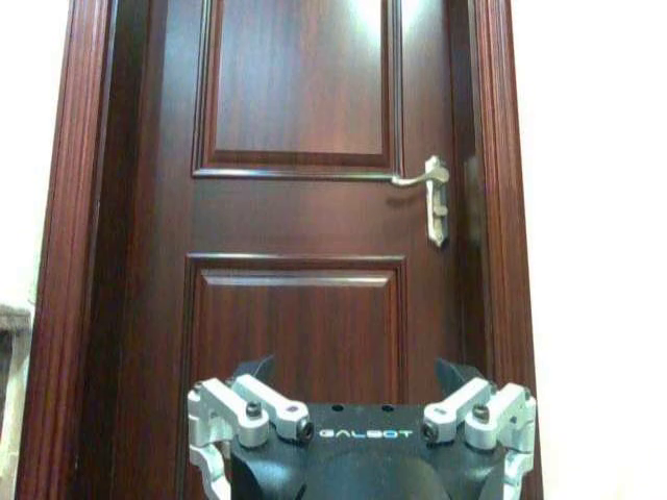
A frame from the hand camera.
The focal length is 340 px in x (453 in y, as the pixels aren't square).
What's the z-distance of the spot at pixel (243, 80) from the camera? 73.4 centimeters
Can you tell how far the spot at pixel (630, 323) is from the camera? 60.1 centimeters
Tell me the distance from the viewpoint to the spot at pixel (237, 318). 67.0 centimeters
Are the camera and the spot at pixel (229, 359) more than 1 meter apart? nope
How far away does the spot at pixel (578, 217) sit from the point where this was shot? 62.4 centimeters
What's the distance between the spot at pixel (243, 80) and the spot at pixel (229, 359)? 44.8 centimeters
